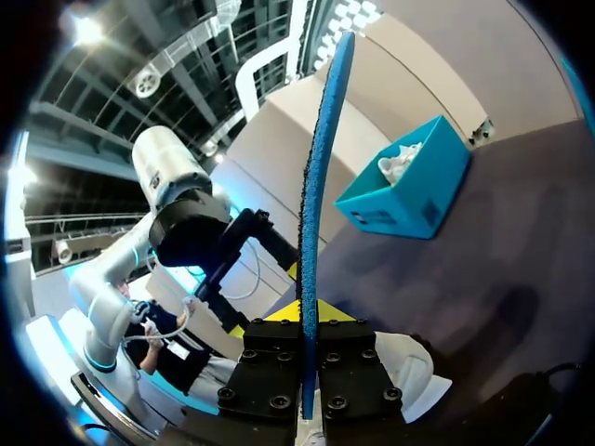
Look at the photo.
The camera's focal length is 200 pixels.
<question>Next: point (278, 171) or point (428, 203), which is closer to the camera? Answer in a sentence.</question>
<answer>From the camera's viewpoint, the closer of point (278, 171) and point (428, 203) is point (428, 203).</answer>
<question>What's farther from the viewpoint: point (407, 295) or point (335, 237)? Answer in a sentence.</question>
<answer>Of point (407, 295) and point (335, 237), the camera is farther from point (335, 237).</answer>
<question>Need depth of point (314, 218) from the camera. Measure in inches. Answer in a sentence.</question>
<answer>The scene depth at point (314, 218) is 3.1 in.</answer>
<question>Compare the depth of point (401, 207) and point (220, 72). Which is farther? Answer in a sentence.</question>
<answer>As for point (401, 207) and point (220, 72), the farther away is point (220, 72).</answer>
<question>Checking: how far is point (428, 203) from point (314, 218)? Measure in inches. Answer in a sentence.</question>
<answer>The distance from point (428, 203) to point (314, 218) is 14.0 in.</answer>
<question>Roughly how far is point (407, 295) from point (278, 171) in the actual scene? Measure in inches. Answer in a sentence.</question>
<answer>A string stretched from point (407, 295) to point (278, 171) would measure 66.7 in.</answer>
